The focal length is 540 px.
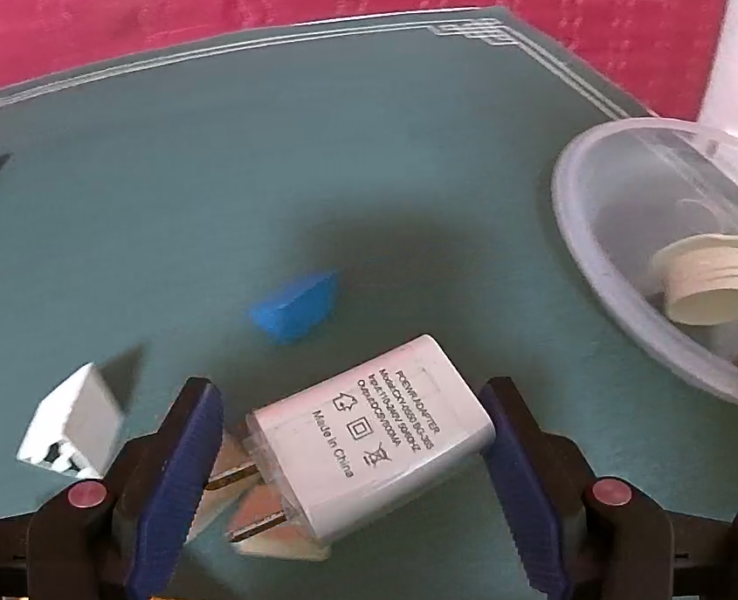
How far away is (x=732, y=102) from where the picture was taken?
752 millimetres

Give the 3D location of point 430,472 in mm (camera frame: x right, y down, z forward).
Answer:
(12, 33, 99)

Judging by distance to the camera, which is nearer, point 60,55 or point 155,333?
point 155,333

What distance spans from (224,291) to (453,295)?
0.354 ft

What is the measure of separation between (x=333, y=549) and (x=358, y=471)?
92 mm

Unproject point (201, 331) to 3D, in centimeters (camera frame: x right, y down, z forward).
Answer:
(-7.5, 1.5, 23.3)

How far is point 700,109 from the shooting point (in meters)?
0.81

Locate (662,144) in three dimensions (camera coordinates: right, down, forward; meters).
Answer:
(0.199, -0.100, 0.314)

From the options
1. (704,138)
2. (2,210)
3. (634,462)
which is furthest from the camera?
(704,138)

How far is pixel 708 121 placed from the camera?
2.681ft

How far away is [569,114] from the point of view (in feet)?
1.22

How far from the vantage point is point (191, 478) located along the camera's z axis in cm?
9.1

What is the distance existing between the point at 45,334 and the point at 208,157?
0.15m

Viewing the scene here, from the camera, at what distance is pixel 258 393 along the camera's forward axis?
21.3cm

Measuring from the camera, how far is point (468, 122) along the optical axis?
35.7 cm

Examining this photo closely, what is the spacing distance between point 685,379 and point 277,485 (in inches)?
7.91

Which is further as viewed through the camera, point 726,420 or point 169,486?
point 726,420

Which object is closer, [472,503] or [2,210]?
[472,503]

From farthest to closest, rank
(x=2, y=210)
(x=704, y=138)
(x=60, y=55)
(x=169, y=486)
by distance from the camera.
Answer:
1. (x=60, y=55)
2. (x=704, y=138)
3. (x=2, y=210)
4. (x=169, y=486)

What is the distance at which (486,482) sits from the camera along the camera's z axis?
0.621ft

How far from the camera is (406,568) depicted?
0.552ft

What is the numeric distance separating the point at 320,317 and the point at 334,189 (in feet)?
0.31

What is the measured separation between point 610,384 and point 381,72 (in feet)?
1.00
